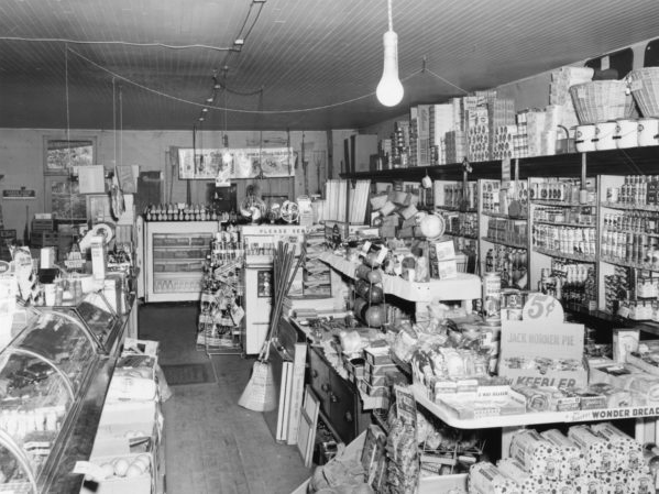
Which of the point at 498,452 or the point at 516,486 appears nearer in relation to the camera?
the point at 516,486

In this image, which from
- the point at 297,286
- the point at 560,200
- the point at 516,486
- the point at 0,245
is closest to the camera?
the point at 516,486

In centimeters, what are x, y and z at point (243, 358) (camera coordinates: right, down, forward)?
(-119, 154, 966)

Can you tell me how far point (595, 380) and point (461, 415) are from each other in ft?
3.57

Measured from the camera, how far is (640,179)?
5900mm

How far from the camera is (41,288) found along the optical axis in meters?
5.86

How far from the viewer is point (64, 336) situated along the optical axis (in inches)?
162

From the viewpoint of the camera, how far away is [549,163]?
6782mm

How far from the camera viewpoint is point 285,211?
398 inches

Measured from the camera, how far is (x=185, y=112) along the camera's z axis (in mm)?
12098

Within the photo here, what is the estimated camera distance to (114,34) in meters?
6.08

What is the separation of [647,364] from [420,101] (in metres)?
7.54

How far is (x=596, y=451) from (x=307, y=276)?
515 cm

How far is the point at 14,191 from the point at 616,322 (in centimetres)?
1317

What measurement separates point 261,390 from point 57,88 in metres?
4.89

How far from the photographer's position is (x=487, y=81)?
8906 mm

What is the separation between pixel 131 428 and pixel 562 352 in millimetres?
2942

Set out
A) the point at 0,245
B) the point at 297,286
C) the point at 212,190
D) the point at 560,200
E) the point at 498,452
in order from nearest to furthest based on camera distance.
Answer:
1. the point at 498,452
2. the point at 560,200
3. the point at 297,286
4. the point at 0,245
5. the point at 212,190

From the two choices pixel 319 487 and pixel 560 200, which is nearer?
pixel 319 487

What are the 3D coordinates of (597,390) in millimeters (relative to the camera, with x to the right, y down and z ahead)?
(1345, 717, 3504)

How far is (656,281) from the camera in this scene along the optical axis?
588cm

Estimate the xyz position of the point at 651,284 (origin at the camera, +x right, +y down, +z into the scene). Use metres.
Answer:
(2.71, 0.31, 5.87)

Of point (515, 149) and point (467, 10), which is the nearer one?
point (467, 10)
